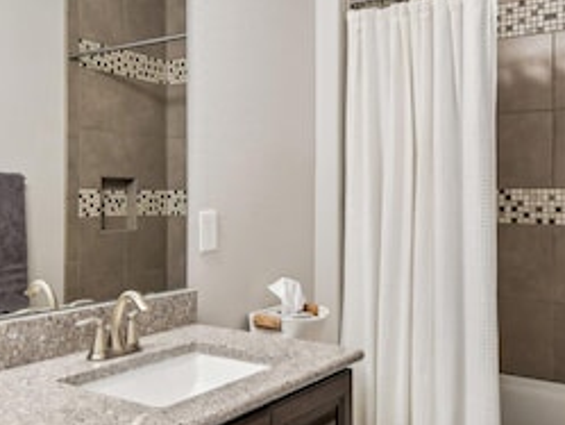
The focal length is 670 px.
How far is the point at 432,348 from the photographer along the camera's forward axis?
2.27 metres

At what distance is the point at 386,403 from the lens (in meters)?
2.34

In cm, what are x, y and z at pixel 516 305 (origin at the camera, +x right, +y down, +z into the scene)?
(101, 40, 299)

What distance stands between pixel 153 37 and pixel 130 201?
448mm

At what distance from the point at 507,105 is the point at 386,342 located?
1280mm

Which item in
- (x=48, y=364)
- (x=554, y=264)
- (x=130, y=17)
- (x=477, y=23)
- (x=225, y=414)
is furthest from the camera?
(x=554, y=264)

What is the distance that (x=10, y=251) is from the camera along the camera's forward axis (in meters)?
1.41

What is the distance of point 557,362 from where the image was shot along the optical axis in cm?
290

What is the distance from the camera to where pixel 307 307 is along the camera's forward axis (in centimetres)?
219

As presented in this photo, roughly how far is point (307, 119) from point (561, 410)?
1.59 meters

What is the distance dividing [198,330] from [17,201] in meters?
0.62

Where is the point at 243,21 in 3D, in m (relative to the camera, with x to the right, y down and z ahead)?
(-0.13, -0.61, 2.10)

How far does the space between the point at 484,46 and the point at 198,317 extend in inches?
49.0

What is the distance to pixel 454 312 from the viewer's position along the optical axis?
2222mm

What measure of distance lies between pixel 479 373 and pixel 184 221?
1.07m

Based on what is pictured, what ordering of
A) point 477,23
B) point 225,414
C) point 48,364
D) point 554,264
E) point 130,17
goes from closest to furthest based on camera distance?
point 225,414 → point 48,364 → point 130,17 → point 477,23 → point 554,264

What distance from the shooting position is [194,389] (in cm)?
163

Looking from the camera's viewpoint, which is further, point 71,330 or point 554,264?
point 554,264

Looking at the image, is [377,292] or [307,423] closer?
[307,423]

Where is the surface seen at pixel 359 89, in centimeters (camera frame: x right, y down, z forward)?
(27, -44, 239)

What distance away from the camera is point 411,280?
7.51 ft

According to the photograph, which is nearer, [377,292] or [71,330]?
[71,330]

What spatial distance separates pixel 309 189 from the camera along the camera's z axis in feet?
8.13
